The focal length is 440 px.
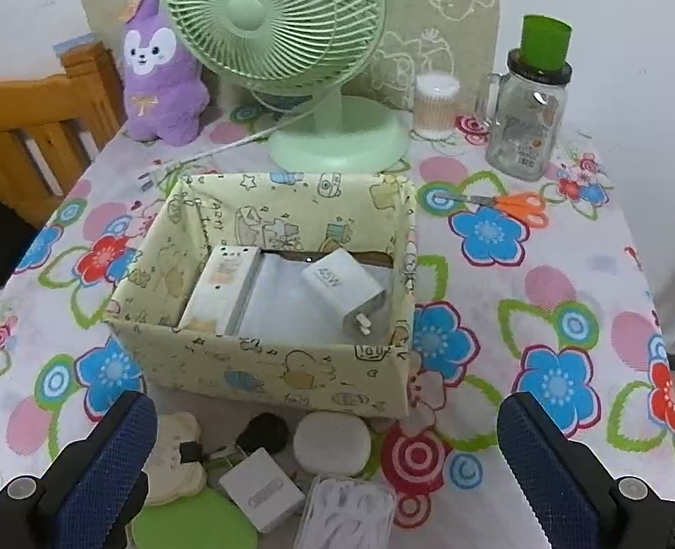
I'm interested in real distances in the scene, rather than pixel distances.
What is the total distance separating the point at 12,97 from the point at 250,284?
0.640m

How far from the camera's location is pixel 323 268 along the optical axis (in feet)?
1.152

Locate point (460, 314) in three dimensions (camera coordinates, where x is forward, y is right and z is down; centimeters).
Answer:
(35.9, 10.4, 3.4)

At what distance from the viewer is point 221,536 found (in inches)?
9.68

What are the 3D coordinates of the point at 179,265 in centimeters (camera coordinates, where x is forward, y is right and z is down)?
(33.8, -12.9, -0.7)

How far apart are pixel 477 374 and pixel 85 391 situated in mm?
331

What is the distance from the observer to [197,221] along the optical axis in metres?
0.364

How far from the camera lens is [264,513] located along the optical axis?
0.244 meters

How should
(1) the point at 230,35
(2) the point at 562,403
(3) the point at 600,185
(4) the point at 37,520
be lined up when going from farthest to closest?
(3) the point at 600,185, (1) the point at 230,35, (2) the point at 562,403, (4) the point at 37,520

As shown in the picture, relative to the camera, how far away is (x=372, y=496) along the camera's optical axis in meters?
0.254

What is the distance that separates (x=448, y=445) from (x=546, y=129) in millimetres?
333

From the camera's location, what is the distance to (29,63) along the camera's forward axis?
0.563m

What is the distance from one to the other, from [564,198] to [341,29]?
0.313m

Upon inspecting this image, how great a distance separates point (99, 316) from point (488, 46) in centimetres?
55.6

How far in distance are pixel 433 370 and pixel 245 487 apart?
16.6 centimetres

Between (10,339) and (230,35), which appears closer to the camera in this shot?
(230,35)

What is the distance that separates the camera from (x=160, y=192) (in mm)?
488

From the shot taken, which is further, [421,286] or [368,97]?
[368,97]

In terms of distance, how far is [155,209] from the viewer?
0.469 metres

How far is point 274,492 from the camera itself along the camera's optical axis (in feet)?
0.827

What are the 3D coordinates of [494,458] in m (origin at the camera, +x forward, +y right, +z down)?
(0.278, 0.114, 0.132)

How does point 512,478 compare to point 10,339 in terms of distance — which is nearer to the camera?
point 512,478

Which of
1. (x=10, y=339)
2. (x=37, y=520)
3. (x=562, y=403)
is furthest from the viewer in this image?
(x=10, y=339)
